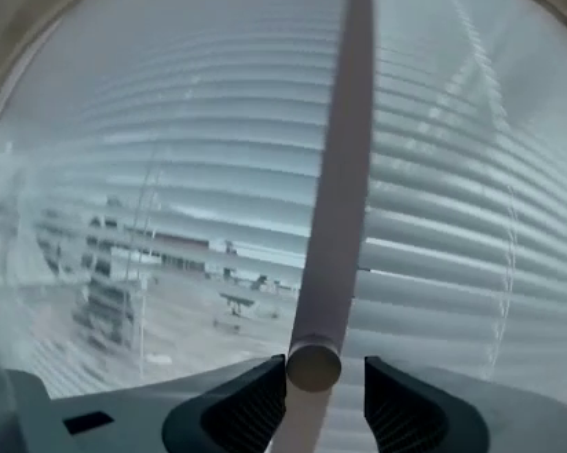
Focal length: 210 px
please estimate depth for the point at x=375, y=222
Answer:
About 14.5cm
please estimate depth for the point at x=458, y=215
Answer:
About 13.4cm
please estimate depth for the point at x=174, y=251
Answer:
About 17.7cm
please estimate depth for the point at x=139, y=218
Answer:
About 18.8cm
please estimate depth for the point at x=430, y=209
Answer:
About 13.9cm
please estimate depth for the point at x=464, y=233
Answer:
About 13.1cm
